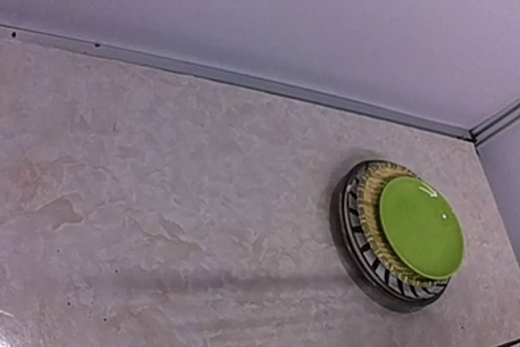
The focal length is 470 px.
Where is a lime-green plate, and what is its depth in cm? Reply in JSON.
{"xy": [421, 227], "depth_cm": 60.5}
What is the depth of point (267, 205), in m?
0.530
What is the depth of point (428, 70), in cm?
74.7
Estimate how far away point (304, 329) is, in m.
0.474
